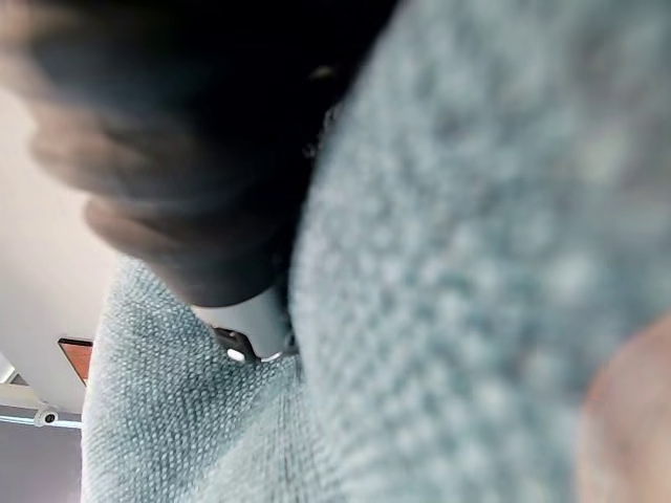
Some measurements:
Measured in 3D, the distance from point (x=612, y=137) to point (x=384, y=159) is 0.030 m.
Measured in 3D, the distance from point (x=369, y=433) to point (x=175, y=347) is 0.063 m.
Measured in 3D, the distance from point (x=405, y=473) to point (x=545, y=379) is 0.030 m.
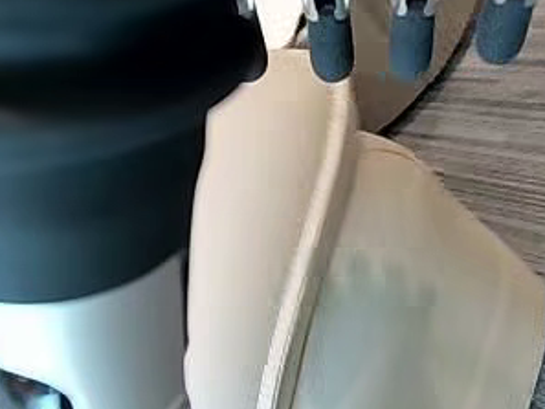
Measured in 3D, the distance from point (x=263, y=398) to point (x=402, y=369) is 0.121 m.
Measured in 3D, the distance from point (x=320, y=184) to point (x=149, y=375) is 0.251 m.
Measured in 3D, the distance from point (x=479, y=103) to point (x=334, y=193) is 0.485 m.
